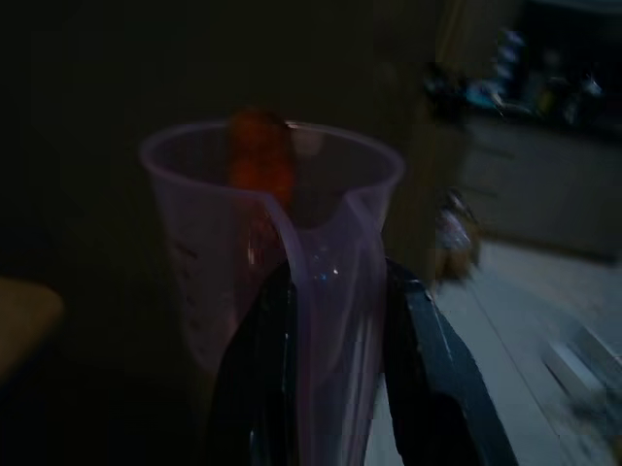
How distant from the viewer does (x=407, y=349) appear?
75 mm

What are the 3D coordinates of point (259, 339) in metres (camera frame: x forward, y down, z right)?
(0.074, 0.020, -0.010)

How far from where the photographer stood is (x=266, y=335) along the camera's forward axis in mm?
75

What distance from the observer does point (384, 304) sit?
0.09 meters

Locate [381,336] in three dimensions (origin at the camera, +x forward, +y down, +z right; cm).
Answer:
(9.4, 2.5, 1.6)

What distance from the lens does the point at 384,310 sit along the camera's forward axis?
9.3 centimetres

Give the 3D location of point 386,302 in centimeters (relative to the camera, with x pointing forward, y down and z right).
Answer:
(9.2, 1.6, 1.7)

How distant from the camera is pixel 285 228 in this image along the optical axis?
0.10 m

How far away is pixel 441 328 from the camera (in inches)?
3.00

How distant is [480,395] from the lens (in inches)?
2.58

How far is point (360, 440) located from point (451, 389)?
5.7 centimetres

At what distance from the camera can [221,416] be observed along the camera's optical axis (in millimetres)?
64

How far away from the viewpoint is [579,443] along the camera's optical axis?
1070 millimetres
